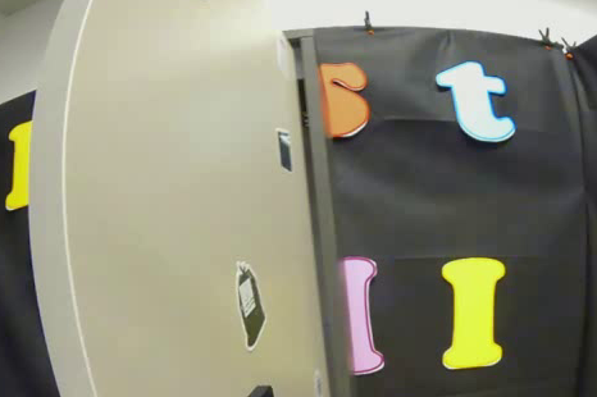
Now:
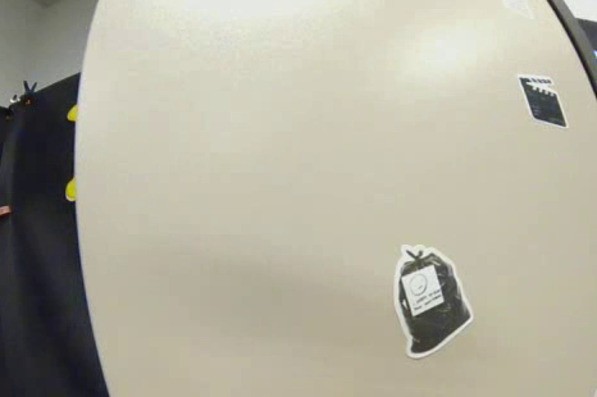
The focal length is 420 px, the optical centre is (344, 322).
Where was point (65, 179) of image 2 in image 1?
[6, 190]
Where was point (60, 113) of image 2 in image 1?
[3, 132]
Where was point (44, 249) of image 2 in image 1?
out of view
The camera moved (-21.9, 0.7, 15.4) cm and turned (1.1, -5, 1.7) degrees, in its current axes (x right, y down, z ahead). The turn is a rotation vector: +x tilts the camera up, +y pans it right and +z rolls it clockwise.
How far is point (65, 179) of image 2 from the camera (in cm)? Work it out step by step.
Same point in image 1: (6, 190)
Lens distortion: too large to triangulate
Depth by eye ~ 73.7 cm
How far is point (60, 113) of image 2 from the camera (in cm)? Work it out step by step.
Same point in image 1: (3, 132)
Lens distortion: too large to triangulate
Depth by eye ~ 71.7 cm
